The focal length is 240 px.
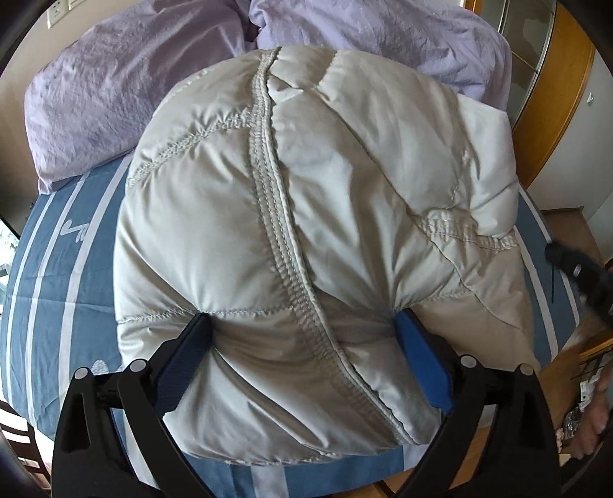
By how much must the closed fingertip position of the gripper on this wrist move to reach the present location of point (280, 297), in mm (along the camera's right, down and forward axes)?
(-9, -12, -34)

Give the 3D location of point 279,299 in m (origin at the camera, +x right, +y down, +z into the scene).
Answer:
(-0.010, 0.024, 0.097)

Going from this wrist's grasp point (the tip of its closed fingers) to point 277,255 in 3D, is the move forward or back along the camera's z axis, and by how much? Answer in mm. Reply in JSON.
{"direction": "back", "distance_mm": 34}

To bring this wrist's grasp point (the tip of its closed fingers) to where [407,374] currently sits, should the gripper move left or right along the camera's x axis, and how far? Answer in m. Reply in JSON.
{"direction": "right", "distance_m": 0.046}

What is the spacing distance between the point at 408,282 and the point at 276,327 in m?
0.065

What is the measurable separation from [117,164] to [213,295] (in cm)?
40.2

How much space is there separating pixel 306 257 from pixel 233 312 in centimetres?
4.1

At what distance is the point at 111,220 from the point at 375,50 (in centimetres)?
47.1

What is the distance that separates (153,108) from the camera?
0.289 metres

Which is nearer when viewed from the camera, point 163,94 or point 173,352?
point 173,352

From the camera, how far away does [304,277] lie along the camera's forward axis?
0.097 metres

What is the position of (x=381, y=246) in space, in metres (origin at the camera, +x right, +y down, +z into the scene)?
(0.035, 0.001, 0.100)

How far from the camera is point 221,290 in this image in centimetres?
9.6

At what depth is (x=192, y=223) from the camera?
3.80 inches

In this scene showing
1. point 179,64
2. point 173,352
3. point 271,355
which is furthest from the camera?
point 179,64

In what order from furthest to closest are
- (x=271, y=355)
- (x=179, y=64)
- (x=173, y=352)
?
(x=179, y=64) > (x=271, y=355) > (x=173, y=352)

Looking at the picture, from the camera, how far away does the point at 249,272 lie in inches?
3.75

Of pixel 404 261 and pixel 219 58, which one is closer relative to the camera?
pixel 404 261

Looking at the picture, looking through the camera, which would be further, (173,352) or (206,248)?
(206,248)

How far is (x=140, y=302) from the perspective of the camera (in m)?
0.100

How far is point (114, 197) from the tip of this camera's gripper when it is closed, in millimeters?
308

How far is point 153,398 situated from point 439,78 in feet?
1.802

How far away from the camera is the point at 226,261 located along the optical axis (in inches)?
3.74

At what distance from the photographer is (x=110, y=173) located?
28.9 centimetres

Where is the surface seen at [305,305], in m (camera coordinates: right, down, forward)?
(0.001, 0.026, 0.097)

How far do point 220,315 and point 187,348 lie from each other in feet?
0.078

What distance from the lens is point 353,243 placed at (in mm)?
95
